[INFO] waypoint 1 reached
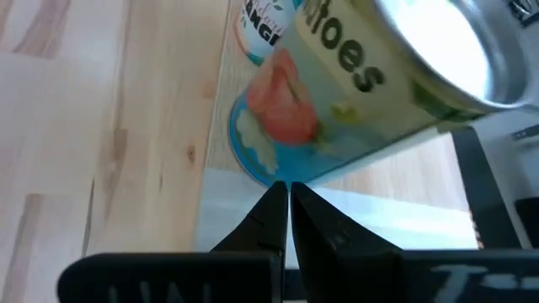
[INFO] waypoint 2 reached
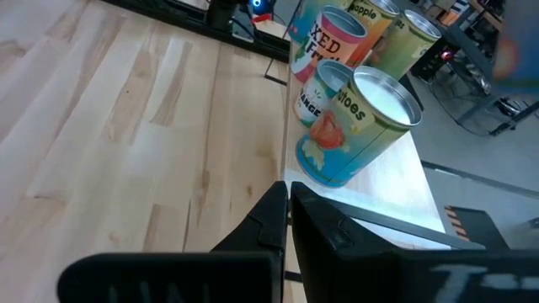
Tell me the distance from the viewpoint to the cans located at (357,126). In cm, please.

The depth is 21.5 centimetres.

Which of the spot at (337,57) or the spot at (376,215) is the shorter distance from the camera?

Should be the spot at (376,215).

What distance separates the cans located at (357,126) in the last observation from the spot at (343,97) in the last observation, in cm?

~2.8 centimetres

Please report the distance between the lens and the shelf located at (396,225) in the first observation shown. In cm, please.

I'd say 16.8 centimetres.

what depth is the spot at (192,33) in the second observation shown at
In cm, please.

59.3 centimetres.

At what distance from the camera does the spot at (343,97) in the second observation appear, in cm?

Roughly 22.3 centimetres from the viewpoint.

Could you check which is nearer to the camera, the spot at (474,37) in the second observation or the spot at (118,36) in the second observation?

I'd say the spot at (118,36) in the second observation.

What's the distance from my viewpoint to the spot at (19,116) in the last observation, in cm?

Roughly 34.0 centimetres.

